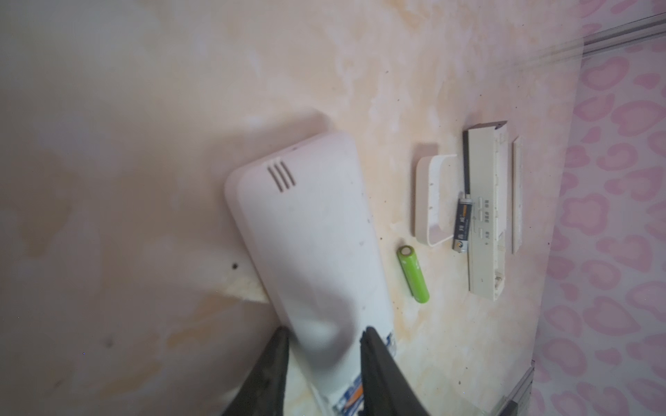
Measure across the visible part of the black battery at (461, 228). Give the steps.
Actual size ~ 4.5 cm
Edge pixels: (459, 252), (465, 195)
Size in pixels = sqrt((465 - 459)**2 + (252 - 195)**2) = 57 px
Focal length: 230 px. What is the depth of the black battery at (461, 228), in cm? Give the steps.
Distance from the camera = focal length * actual size / size in pixels = 230 * 4.5 / 57 = 18.2 cm
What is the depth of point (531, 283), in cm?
44.0
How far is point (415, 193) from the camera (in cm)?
15.4
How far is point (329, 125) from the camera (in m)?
0.105
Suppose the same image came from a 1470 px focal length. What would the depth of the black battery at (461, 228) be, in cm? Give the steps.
Distance from the camera = focal length * actual size / size in pixels = 1470 * 4.5 / 57 = 116.1 cm
